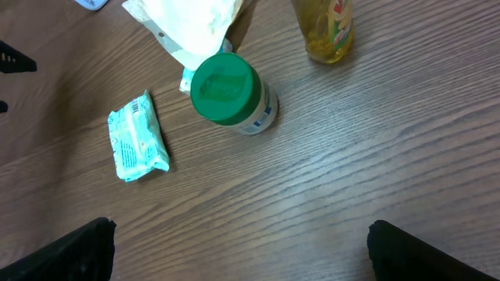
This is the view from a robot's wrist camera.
**Can you see if the packet at (139, 151) is left of the fingertips? (Y/N)**
Y.

**Along the tool's pointing axis, how far past the tip is the packet at (139, 151) in meters?**
0.230

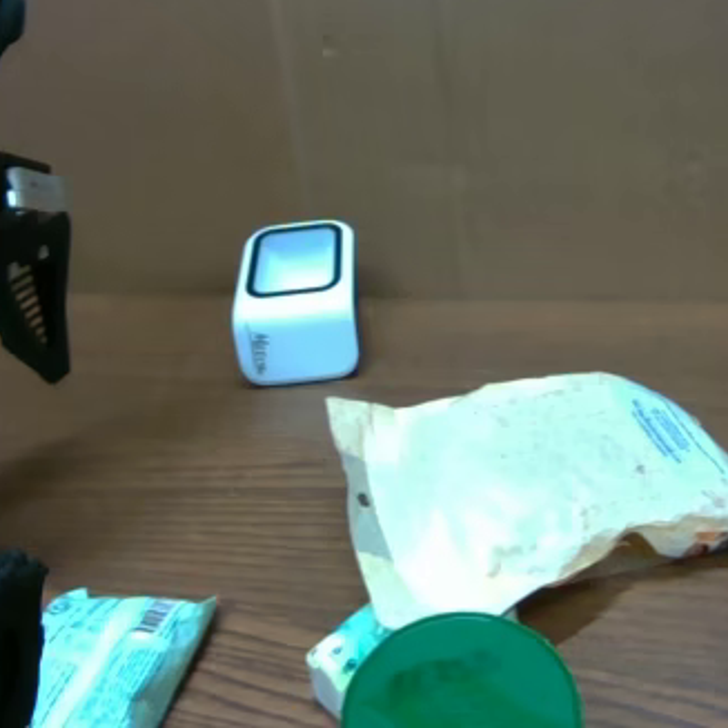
**Can you see if the packet at (506, 479) is left of the fingertips? (Y/N)**
N.

**Along the tool's pointing axis, how far past the tip is the packet at (506, 479) in meters?**
0.204

